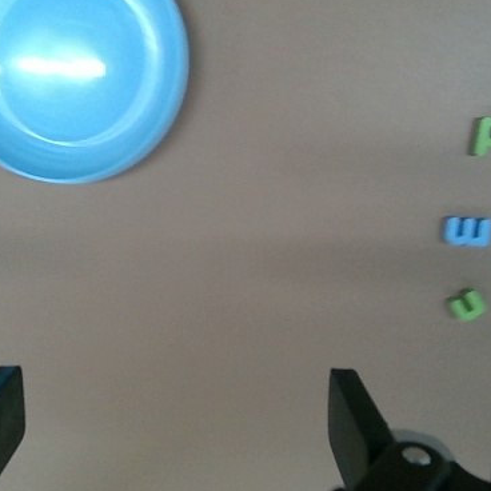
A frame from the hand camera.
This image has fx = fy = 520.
| the blue plate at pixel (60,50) left/right from fingers | left: 11.0 centimeters |
| Wrist camera up/down from the gripper axis toward the blue plate | up |
| fingertips to the blue plate along approach axis | 27.1 centimeters |
